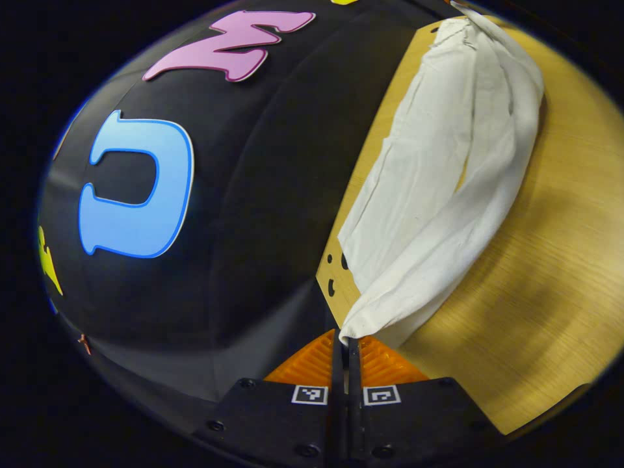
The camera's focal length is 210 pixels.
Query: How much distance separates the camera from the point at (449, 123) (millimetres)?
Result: 206
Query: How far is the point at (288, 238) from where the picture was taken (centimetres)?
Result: 47.4
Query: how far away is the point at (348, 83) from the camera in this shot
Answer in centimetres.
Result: 35.6
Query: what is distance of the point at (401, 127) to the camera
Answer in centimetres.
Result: 30.7
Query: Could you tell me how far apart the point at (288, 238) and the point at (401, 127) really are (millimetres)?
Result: 356
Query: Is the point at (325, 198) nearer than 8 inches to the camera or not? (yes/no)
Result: No.
